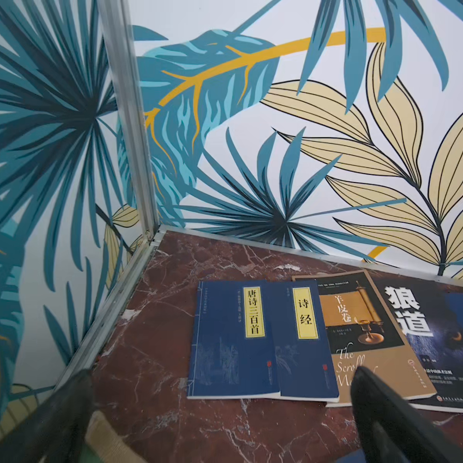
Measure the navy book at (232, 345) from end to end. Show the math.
Physical size ≈ 18.0 cm
Edges: (231, 281), (233, 397)
Apparent size = √((233 − 231)² + (397 − 281)²) = 116 px
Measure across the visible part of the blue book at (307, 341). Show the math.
Physical size ≈ 8.3 cm
Edges: (274, 347), (327, 338)
Apparent size = √((327 − 274)² + (347 − 338)²) = 54 px
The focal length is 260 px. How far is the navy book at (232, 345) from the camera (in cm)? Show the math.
Depth = focal length × physical size / apparent size = 260 × 18.0 / 116 = 40.3 cm
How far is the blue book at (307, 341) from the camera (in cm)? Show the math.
Depth = focal length × physical size / apparent size = 260 × 8.3 / 54 = 40.0 cm
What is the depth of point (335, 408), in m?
0.365
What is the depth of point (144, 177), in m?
0.547
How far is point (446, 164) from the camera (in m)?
0.439
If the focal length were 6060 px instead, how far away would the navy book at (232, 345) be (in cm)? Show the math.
Depth = focal length × physical size / apparent size = 6060 × 18.0 / 116 = 940.3 cm
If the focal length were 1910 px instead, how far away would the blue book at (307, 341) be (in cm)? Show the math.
Depth = focal length × physical size / apparent size = 1910 × 8.3 / 54 = 293.6 cm
